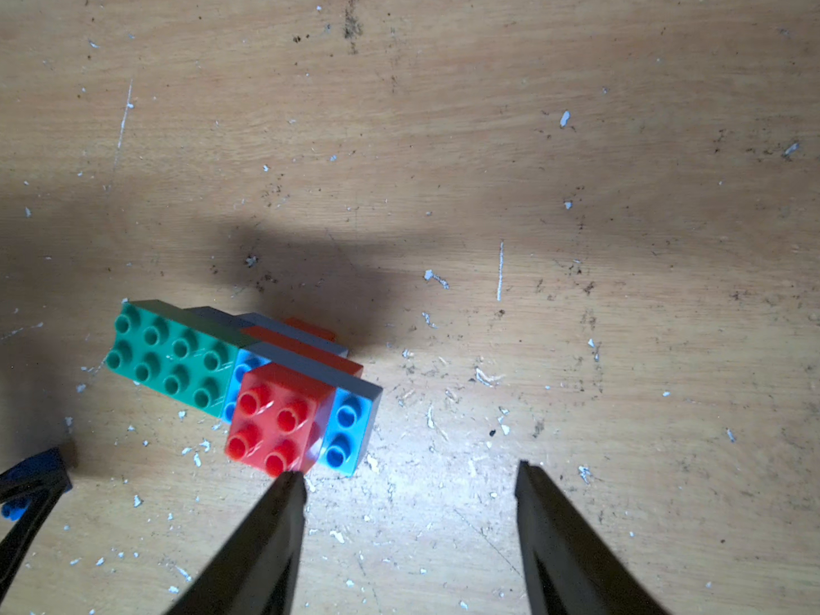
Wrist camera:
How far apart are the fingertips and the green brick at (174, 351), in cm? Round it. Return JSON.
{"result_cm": 12}
